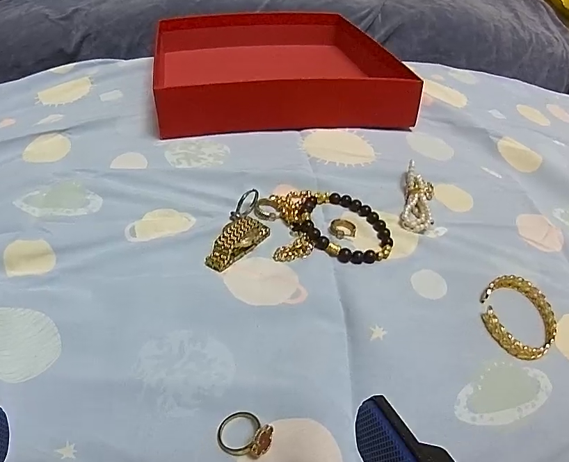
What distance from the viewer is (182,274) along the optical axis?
24.1 centimetres

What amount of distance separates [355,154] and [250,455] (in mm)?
259

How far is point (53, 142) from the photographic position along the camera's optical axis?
34.7 centimetres

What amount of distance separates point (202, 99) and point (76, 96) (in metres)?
0.18

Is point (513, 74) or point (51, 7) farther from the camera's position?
point (513, 74)

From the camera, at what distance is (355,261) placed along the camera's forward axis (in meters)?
0.26

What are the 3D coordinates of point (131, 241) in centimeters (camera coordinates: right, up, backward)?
(-9.5, -0.6, -25.8)

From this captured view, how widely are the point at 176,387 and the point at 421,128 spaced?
1.129ft

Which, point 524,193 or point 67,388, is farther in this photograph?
point 524,193

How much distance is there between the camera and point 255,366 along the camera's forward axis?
0.20 m

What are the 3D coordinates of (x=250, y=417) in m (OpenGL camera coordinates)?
(-0.013, -0.084, -0.181)

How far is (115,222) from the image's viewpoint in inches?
10.62

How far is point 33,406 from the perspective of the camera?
0.551 feet

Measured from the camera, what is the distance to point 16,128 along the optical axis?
36.9 cm

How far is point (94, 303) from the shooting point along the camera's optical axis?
21.9 centimetres

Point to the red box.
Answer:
(278, 78)

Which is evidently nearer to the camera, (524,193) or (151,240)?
(151,240)
